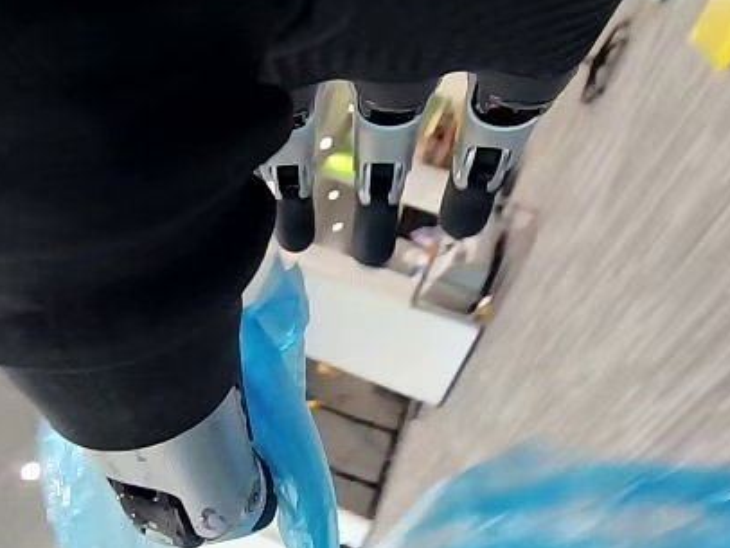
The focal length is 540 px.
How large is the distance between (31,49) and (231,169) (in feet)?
0.069

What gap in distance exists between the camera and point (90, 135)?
0.157ft

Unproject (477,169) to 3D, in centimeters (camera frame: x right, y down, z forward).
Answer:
(3.2, -2.9, 17.0)

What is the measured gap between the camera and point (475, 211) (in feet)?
0.729

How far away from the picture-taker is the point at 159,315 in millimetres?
64

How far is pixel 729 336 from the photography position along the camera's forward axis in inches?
59.54

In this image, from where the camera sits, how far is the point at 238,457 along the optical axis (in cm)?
14.4

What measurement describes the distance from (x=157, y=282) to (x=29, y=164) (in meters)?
0.020

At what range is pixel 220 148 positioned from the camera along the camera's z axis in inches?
2.22

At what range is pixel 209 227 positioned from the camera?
6.7cm

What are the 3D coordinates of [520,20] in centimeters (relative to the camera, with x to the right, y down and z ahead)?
(1.9, -3.1, 7.6)

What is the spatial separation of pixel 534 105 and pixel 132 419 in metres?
0.118

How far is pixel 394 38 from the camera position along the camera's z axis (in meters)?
0.074

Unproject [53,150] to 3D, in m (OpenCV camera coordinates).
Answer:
(-0.028, -0.011, 0.047)

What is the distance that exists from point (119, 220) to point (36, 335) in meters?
0.022

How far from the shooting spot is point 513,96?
4.85 inches
